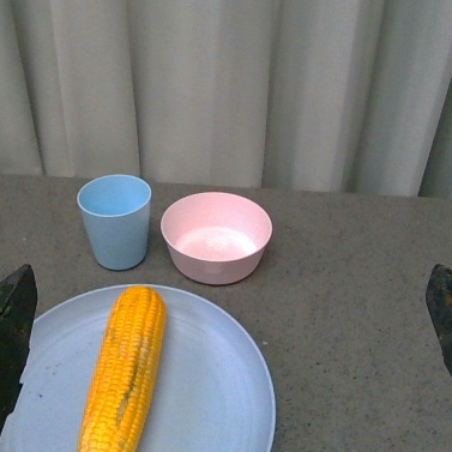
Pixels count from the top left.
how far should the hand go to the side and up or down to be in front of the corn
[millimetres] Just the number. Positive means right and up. -52, -237
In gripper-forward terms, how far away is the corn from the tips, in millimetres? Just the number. 142
